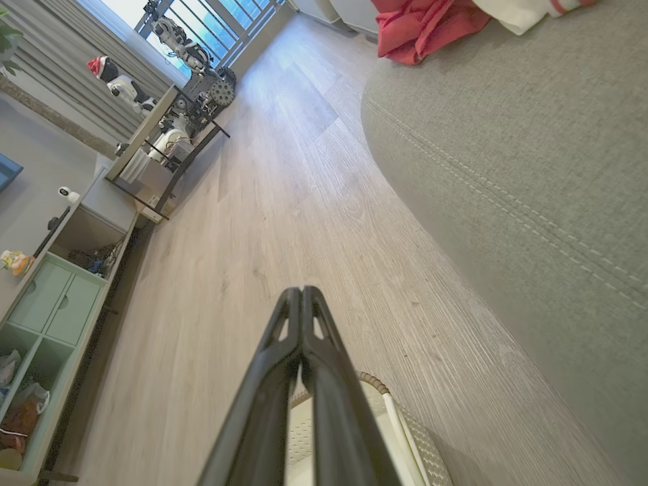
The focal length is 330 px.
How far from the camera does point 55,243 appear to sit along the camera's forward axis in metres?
2.019

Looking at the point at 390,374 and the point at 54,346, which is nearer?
the point at 390,374

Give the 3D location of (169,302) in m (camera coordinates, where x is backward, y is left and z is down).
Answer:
(-1.442, 0.684, 0.267)

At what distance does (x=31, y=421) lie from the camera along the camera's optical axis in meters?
1.232

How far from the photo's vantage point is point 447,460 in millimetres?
465

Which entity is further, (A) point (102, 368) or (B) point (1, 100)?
(B) point (1, 100)

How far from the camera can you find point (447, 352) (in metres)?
0.541

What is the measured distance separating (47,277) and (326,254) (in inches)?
57.53

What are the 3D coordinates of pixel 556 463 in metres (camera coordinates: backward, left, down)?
(-0.393, -0.264, 0.251)

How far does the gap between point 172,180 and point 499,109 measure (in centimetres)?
239.5

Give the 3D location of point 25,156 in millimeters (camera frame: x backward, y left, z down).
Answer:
(-2302, 2228, -645)

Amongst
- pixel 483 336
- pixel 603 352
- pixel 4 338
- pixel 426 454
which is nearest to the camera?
pixel 603 352

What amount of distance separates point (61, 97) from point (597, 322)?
3.953 metres

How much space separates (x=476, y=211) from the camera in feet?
0.764

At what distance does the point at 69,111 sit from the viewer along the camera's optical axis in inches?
105.67

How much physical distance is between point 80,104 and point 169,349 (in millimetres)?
3067

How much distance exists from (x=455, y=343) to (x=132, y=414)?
116.4cm

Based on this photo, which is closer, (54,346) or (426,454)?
(426,454)

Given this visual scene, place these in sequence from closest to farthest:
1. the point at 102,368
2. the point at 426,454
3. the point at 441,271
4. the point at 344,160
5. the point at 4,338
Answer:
the point at 426,454
the point at 441,271
the point at 344,160
the point at 4,338
the point at 102,368

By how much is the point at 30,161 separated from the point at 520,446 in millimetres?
3198

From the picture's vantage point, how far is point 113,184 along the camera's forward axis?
6.596 ft

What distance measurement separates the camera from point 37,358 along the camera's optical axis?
137.8 centimetres

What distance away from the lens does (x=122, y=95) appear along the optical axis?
279.3 cm
